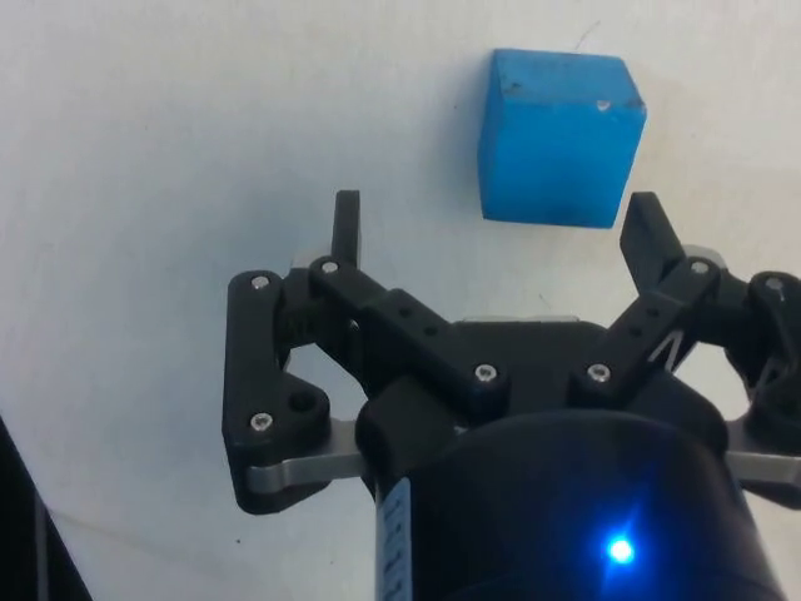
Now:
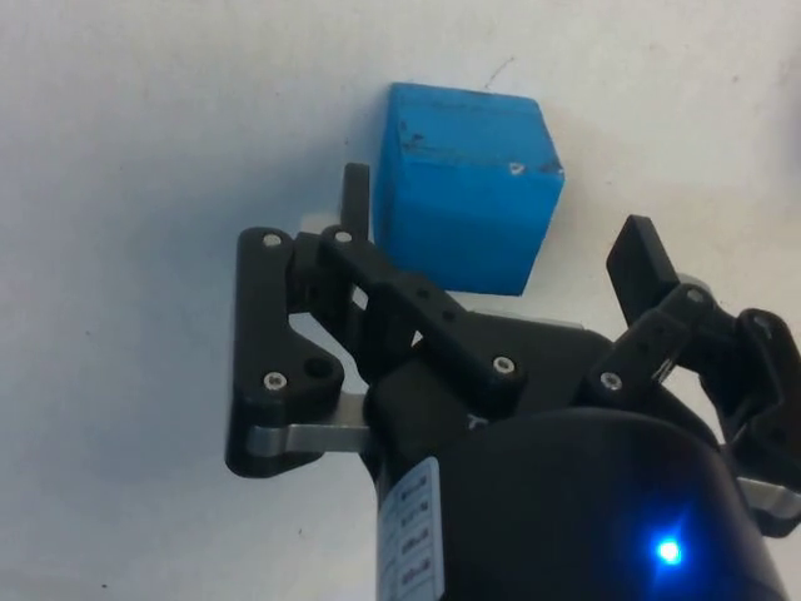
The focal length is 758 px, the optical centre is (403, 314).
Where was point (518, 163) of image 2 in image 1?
[605, 100]
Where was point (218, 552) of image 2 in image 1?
[339, 507]
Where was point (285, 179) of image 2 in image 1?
[403, 142]
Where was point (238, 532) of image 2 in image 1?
[357, 487]
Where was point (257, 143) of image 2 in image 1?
[379, 110]
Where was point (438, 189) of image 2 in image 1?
[534, 127]
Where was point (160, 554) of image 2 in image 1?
[289, 507]
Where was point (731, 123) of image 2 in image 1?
out of view
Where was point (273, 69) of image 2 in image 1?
[394, 44]
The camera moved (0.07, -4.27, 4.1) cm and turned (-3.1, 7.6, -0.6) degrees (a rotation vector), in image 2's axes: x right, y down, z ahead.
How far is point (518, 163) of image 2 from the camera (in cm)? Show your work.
Same point in image 1: (605, 100)
Lens distortion: small
Corrected for the turn = (605, 100) rotated by (3.1, -7.6, 0.6) degrees = (505, 63)
Parallax in y = 63 - 163 = -100 px
Pixels from centre = 63 - 314 = -251 px
Depth = (focal length * move down - pixels from centre * move ahead) / parallax = (758 * (-4.27) - (-251) * 4.1) / (-100) = (-3236.66 - (-1029.1)) / (-100) = -2207.56 / (-100) = 22.1 cm
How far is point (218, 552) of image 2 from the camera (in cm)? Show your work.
Same point in image 1: (339, 507)
Lens distortion: small
Corrected for the turn = (339, 507) rotated by (3.1, -7.6, 0.6) degrees = (236, 466)
Parallax in y = 466 - 552 = -86 px
Pixels from centre = 466 - 314 = 152 px
Depth = (focal length * move down - pixels from centre * move ahead) / parallax = (758 * (-4.27) - 152 * 4.1) / (-86) = (-3236.66 - 623.2) / (-86) = -3859.86 / (-86) = 44.9 cm
